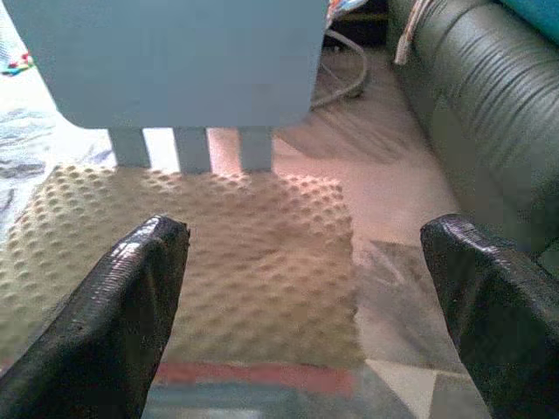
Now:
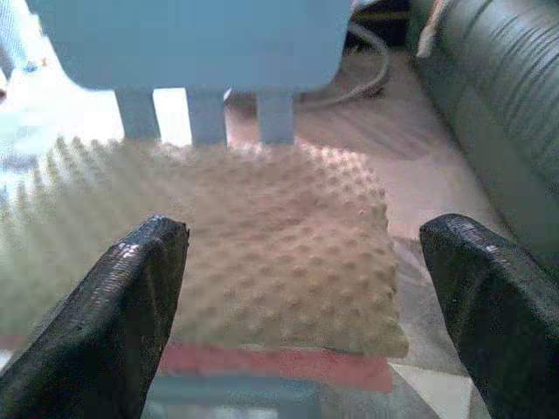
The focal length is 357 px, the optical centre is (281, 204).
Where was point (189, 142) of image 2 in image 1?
[176, 170]
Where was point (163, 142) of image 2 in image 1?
[153, 171]
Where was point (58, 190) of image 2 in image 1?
[58, 221]
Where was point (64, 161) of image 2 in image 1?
[61, 190]
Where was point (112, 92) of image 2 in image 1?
[105, 129]
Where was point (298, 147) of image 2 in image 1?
[276, 177]
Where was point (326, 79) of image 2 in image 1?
[299, 117]
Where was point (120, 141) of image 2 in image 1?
[112, 170]
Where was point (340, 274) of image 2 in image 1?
[308, 300]
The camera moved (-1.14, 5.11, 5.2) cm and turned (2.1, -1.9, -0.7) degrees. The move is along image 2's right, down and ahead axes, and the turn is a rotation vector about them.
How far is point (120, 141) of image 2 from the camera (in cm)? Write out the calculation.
Match in image 1: (112, 170)
Lens distortion: small
With the camera's turn undone = (112, 170) rotated by (-2.1, 1.9, 0.7) degrees = (127, 182)
Disparity in y = 182 - 141 = 41 px
Pixels from centre = 182 - 204 = -22 px
Depth = (focal length * move down - pixels from centre * move ahead) / disparity = (357 * 5.11 - (-22) * 5.2) / 41 = (1824.27 - (-114.4)) / 41 = 1938.67 / 41 = 47.3 cm
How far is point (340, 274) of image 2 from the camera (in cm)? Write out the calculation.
Match in image 1: (308, 300)
Lens distortion: small
With the camera's turn undone = (308, 300) rotated by (-2.1, 1.9, 0.7) degrees = (319, 315)
Disparity in y = 315 - 274 = 41 px
Pixels from centre = 315 - 204 = 111 px
Depth = (focal length * move down - pixels from centre * move ahead) / disparity = (357 * 5.11 - 111 * 5.2) / 41 = (1824.27 - 577.2) / 41 = 1247.07 / 41 = 30.4 cm
